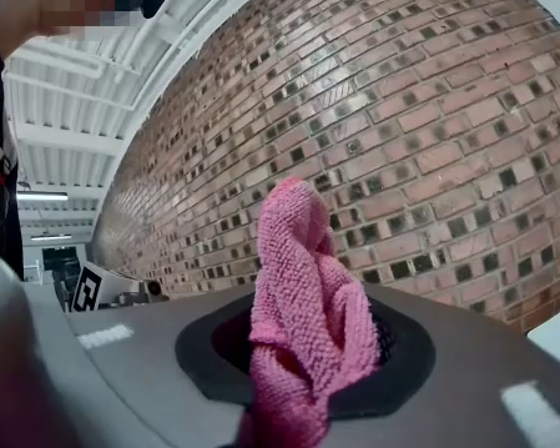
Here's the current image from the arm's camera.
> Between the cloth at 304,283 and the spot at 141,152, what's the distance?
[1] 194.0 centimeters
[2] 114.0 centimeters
[1]
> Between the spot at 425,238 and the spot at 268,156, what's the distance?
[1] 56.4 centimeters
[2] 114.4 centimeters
[1]
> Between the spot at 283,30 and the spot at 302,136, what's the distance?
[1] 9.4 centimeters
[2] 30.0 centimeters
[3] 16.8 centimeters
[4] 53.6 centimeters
[4]
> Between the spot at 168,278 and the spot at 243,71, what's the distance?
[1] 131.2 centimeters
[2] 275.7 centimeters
[1]
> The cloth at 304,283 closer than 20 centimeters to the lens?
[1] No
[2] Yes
[2]
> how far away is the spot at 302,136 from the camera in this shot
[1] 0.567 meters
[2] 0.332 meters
[1]
